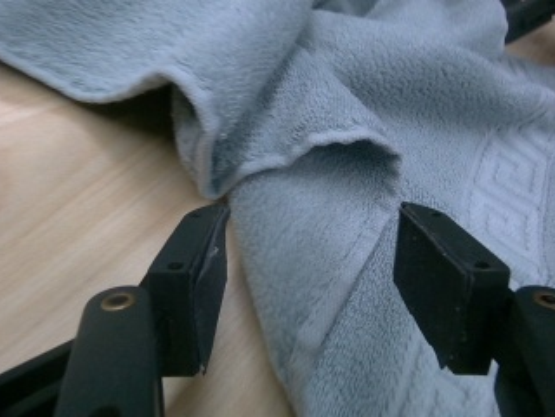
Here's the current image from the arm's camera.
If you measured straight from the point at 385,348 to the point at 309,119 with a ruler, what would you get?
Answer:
Close to 0.092 m.
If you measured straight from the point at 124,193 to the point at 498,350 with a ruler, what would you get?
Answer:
Close to 0.130 m.
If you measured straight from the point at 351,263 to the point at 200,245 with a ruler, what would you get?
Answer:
Close to 0.067 m.
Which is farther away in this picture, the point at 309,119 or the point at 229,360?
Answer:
The point at 309,119.
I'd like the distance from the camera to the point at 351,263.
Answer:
The camera is 0.130 m from the point at 351,263.
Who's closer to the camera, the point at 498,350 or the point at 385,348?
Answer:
I'd say the point at 498,350.
